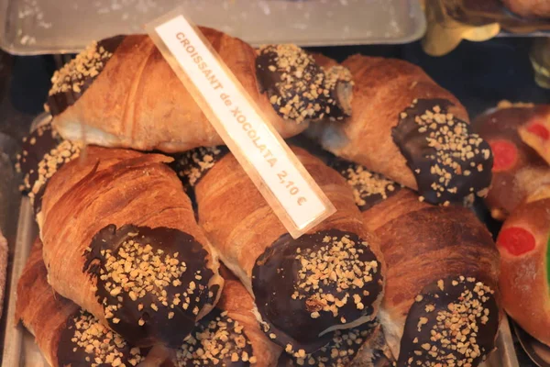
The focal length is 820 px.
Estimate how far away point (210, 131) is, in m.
0.394
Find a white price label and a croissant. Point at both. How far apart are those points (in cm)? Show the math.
White price label: pixel (242, 124), depth ≈ 38.6 cm
Croissant: pixel (168, 110), depth ≈ 39.3 cm
Gap across the image ≈ 3.6 cm
Depth gap = 39.3 - 38.6 = 0.7 cm
Distance = √(gap across the image² + depth gap²) = √(3.6² + 0.7²) = 3.7 cm
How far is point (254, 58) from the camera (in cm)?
41.2
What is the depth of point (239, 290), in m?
0.397
